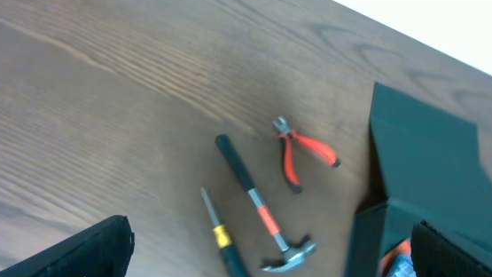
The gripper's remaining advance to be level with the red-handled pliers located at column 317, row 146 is 0.281m.
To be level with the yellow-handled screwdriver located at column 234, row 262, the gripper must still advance 0.143m.
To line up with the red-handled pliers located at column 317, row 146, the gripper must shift right.
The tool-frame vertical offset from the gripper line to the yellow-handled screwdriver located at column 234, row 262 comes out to 0.186m down.
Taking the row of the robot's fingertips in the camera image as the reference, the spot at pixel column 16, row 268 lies below it.
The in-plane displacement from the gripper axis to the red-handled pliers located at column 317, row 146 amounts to 0.061m right and 0.120m down.
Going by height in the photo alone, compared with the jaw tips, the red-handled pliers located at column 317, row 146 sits higher.
